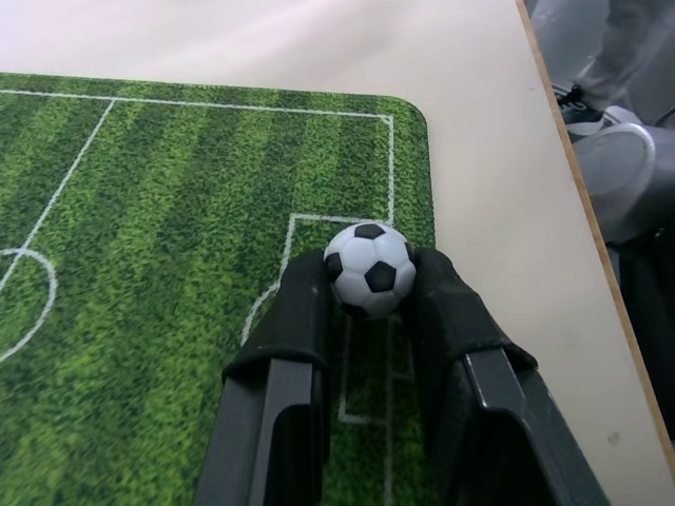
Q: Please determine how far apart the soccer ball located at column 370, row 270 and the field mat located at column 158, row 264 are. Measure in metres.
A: 0.06 m
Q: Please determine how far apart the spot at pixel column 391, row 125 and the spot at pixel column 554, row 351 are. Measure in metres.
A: 0.09 m
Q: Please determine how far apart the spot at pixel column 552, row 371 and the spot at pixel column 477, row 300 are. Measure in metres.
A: 0.04 m
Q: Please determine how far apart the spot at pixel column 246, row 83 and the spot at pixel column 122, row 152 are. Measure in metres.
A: 0.05 m
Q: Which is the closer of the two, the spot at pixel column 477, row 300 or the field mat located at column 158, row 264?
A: the spot at pixel column 477, row 300
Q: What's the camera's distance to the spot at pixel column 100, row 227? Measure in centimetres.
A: 12 cm
